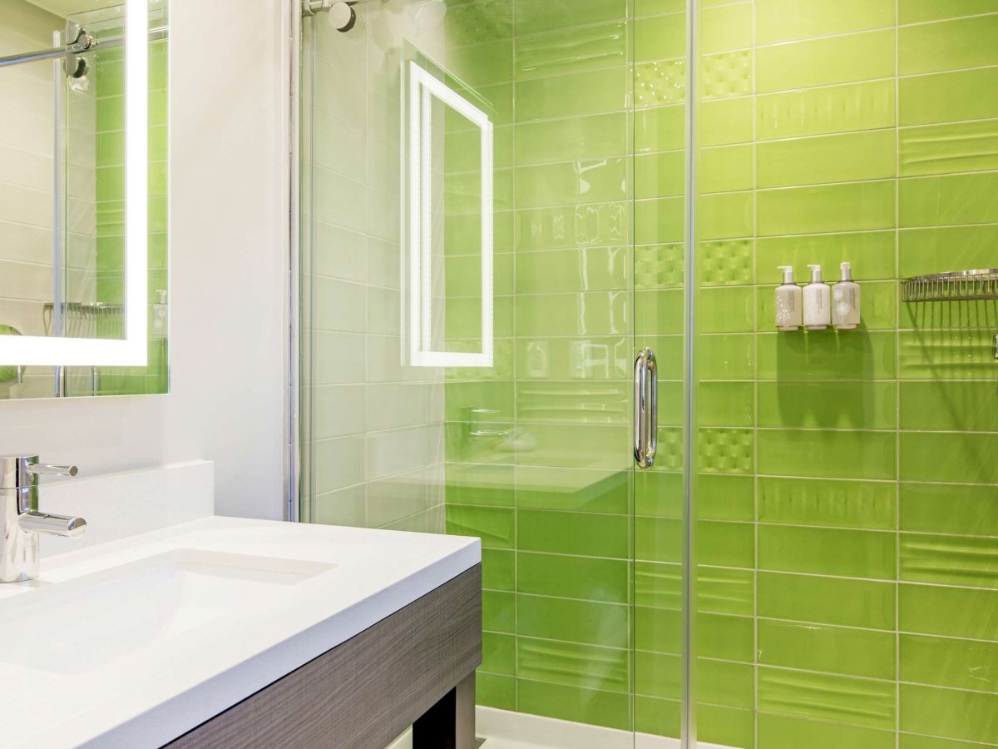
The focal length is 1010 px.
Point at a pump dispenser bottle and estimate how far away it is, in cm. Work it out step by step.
Pixel: (788, 301)
Edges: (788, 265), (789, 329)
Span in pixels = √((789 - 788)² + (329 - 265)²) = 64 px
Physical span ≈ 16.7 cm
Distance from the camera = focal length × physical span / span in pixels = 1010 × 16.7 / 64 = 263.5 cm
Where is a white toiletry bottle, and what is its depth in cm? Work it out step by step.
Pixel: (845, 300)
Edges: (844, 329), (847, 263)
Span in pixels = √((847 - 844)² + (329 - 263)²) = 66 px
Physical span ≈ 17.2 cm
Distance from the camera = focal length × physical span / span in pixels = 1010 × 17.2 / 66 = 263.2 cm
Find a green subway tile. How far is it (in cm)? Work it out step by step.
Pixel: (827, 503)
Edges: (758, 498), (893, 506)
Span in pixels = √((893 - 758)² + (506 - 498)²) = 135 px
Physical span ≈ 35.7 cm
Distance from the camera = focal length × physical span / span in pixels = 1010 × 35.7 / 135 = 267.1 cm
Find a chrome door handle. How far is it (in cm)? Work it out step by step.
Pixel: (645, 408)
Edges: (644, 468), (645, 346)
Span in pixels = √((645 - 644)² + (468 - 346)²) = 122 px
Physical span ≈ 25.3 cm
Distance from the camera = focal length × physical span / span in pixels = 1010 × 25.3 / 122 = 209.5 cm
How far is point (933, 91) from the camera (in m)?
2.570
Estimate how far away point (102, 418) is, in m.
1.858
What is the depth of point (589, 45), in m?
2.062
